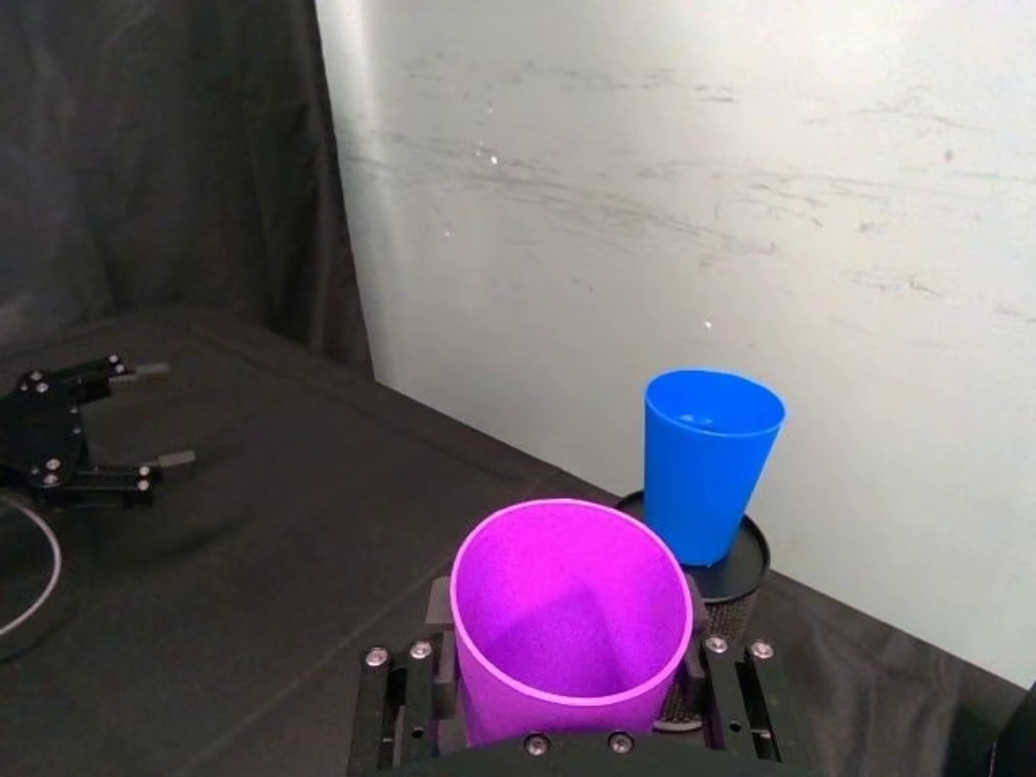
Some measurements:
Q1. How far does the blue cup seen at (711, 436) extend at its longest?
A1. 9.4 centimetres

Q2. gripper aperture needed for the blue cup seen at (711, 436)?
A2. 5.2 centimetres

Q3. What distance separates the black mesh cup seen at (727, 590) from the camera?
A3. 29.7 centimetres

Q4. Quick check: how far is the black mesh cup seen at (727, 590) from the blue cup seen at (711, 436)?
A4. 8.2 centimetres

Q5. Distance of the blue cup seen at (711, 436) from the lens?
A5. 26.7 centimetres

